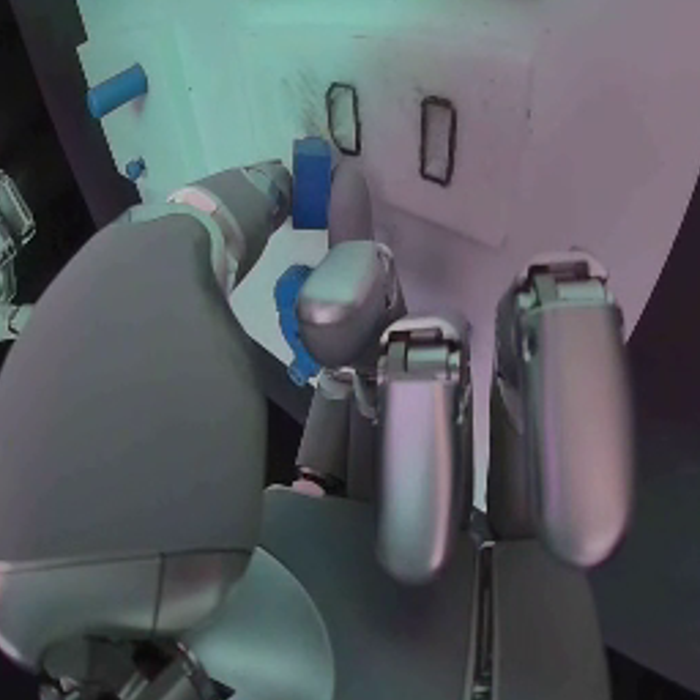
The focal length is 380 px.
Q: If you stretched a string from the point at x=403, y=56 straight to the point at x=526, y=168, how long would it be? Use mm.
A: 45mm
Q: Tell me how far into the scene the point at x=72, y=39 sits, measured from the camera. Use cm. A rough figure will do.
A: 22cm
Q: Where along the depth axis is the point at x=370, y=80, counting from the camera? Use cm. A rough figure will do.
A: 11cm
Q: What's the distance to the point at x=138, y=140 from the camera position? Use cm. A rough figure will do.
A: 21cm
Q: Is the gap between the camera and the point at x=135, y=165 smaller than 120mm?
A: No
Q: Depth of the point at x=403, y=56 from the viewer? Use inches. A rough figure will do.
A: 4in
